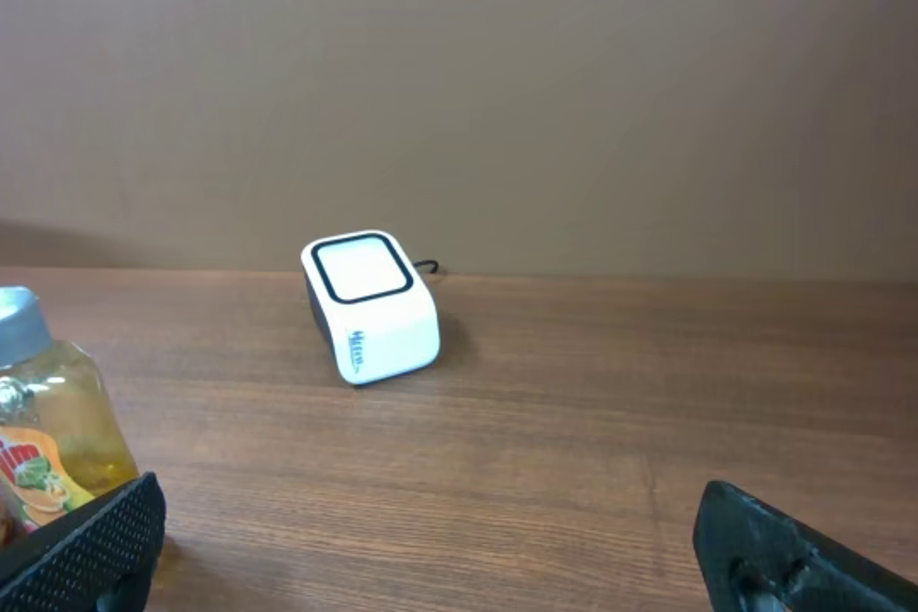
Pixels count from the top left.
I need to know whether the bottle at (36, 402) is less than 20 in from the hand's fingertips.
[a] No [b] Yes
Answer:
b
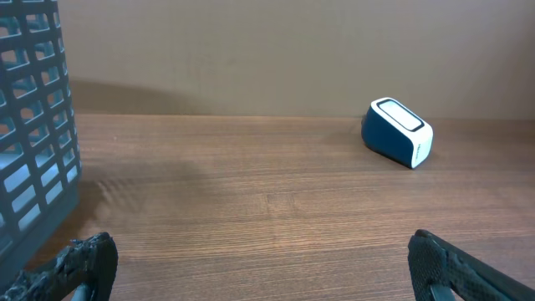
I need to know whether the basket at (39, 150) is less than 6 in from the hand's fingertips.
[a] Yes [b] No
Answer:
b
